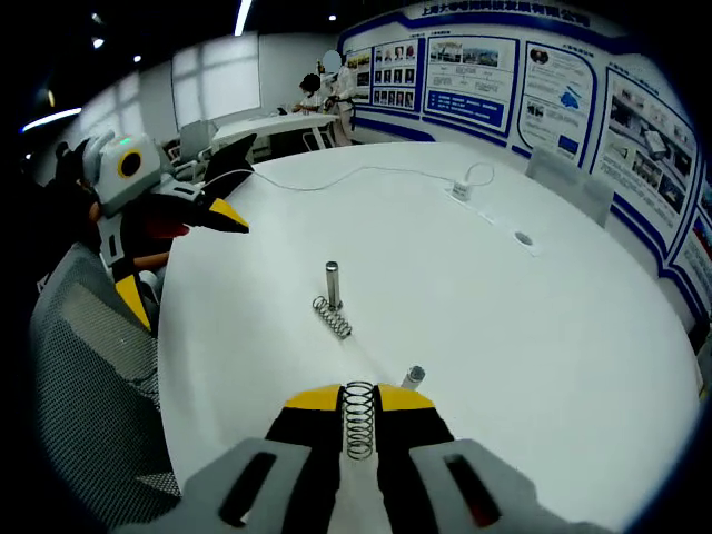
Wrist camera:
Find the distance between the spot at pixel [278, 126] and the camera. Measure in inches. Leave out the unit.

64.2

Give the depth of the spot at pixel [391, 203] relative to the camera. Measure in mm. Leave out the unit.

428

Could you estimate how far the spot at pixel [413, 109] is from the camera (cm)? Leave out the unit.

241.1

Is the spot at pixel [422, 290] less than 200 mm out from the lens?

No

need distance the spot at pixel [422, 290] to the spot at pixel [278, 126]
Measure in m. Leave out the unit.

2.034

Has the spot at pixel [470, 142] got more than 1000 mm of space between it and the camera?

Yes

